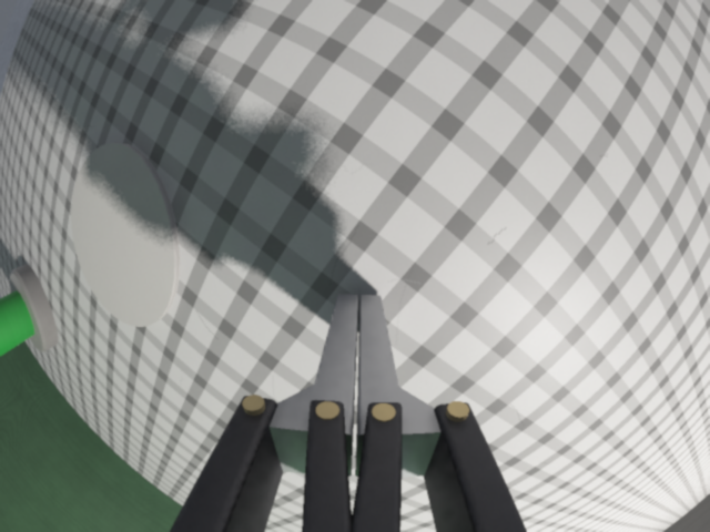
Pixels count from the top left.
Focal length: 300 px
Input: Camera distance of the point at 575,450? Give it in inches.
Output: Estimated at 4.7 inches.
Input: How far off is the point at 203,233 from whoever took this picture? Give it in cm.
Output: 11.3 centimetres, roughly.
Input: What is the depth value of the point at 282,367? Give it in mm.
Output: The depth is 127 millimetres.
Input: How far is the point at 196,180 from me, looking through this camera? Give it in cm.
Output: It's roughly 10.6 centimetres from the lens.
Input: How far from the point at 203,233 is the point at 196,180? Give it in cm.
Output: Looks like 2.3 centimetres.
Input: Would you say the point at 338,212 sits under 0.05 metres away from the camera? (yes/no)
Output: No.
